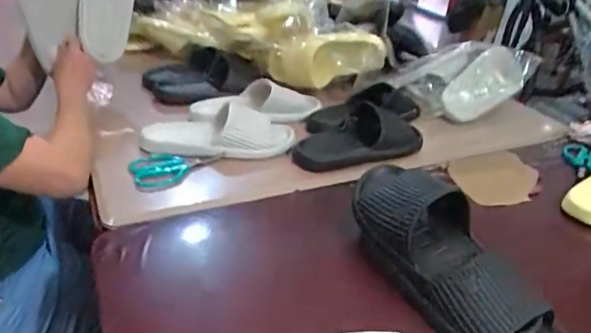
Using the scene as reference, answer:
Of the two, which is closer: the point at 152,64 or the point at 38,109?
the point at 38,109

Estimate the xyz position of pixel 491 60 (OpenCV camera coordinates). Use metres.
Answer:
(0.442, -0.239, 1.067)

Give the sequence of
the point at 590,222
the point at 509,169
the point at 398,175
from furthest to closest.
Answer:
1. the point at 509,169
2. the point at 590,222
3. the point at 398,175

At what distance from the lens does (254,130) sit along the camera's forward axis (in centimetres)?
79.8

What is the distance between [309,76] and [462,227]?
1.879 feet

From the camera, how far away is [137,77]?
41.63 inches

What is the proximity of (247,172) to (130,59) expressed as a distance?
0.531 metres

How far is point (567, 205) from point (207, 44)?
0.777m

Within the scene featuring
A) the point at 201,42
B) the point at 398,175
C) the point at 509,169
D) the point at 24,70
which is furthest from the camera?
the point at 201,42

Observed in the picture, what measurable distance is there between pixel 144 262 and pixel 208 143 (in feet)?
0.799

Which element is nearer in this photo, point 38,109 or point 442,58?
point 38,109

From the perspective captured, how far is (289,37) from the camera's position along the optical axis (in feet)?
3.110

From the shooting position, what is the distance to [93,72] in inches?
33.96

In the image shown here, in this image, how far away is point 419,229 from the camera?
1.841 ft

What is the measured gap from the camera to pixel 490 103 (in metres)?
1.081

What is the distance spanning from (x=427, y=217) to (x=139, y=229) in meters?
0.374

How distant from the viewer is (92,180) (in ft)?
2.297

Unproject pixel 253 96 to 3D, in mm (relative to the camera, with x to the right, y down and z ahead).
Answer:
(-86, -141, 947)

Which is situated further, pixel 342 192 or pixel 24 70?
pixel 24 70

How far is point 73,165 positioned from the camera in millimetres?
695

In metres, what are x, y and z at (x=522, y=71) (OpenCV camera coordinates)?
(0.525, -0.219, 1.093)

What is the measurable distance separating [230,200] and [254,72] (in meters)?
0.498

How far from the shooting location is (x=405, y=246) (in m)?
0.573
